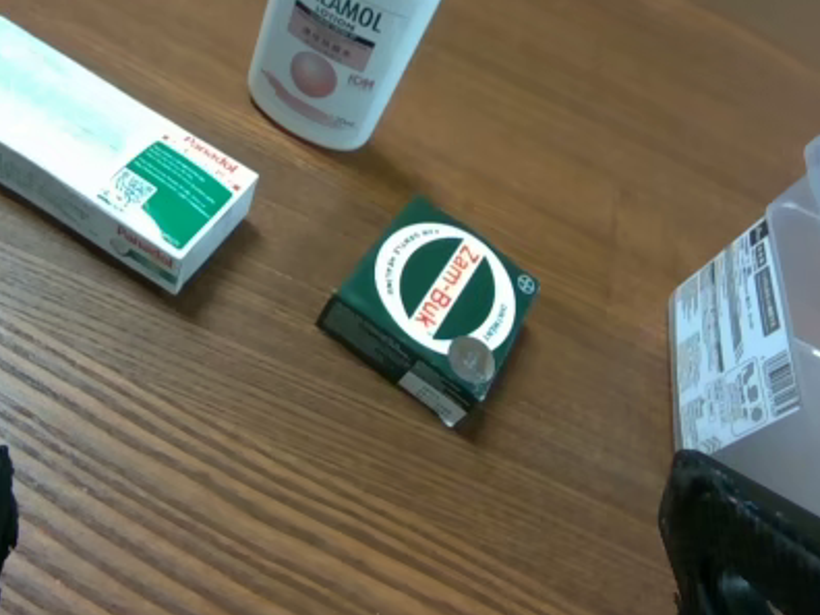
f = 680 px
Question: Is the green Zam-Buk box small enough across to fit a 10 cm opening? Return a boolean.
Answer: True

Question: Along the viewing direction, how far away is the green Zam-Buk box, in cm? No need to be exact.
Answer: Around 24 cm.

